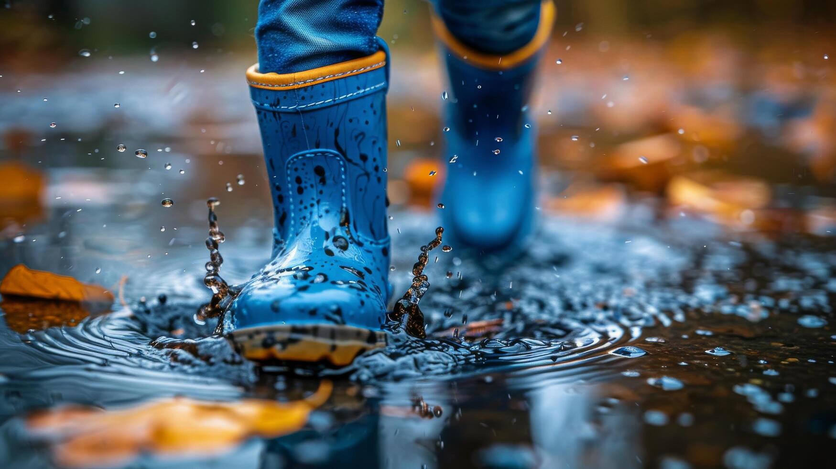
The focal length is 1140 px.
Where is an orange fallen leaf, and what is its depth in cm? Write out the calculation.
Position in the image: (722, 196)
Edges: (668, 187), (766, 204)
Apparent size = sqrt((766 - 668)**2 + (204 - 187)**2) = 99 px
True size ~ 9.7 cm
Distance from the camera = focal length * true size / apparent size = 1140 * 9.7 / 99 = 111.7 cm
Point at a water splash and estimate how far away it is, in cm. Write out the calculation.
Position in the image: (215, 272)
Edges: (213, 197), (215, 332)
Apparent size = sqrt((215 - 213)**2 + (332 - 197)**2) = 135 px
True size ~ 8.3 cm
Distance from the camera = focal length * true size / apparent size = 1140 * 8.3 / 135 = 70.1 cm
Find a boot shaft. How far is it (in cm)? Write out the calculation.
Position in the image: (326, 147)
Edges: (319, 69), (331, 229)
Apparent size = sqrt((331 - 319)**2 + (229 - 69)**2) = 160 px
True size ~ 9.5 cm
Distance from the camera = focal length * true size / apparent size = 1140 * 9.5 / 160 = 67.7 cm
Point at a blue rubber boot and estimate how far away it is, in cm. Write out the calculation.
Position in the image: (320, 215)
Edges: (308, 361), (335, 64)
Apparent size = sqrt((335 - 308)**2 + (361 - 64)**2) = 298 px
True size ~ 17.4 cm
Distance from the camera = focal length * true size / apparent size = 1140 * 17.4 / 298 = 66.6 cm
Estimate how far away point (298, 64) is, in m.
0.665
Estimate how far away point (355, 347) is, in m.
0.599
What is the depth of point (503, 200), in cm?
90.7
